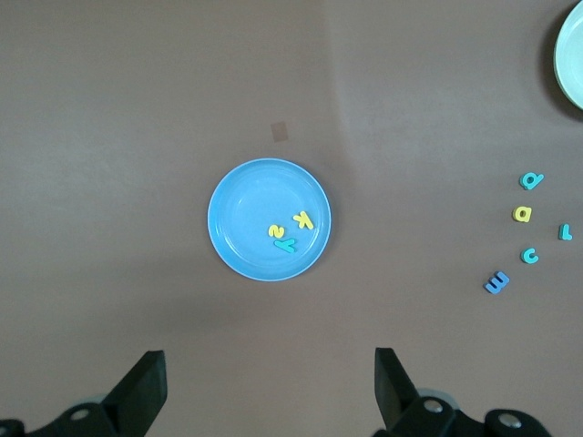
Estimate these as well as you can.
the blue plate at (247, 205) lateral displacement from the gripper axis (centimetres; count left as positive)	+7
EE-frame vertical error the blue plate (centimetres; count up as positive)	+5
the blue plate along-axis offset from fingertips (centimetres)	42
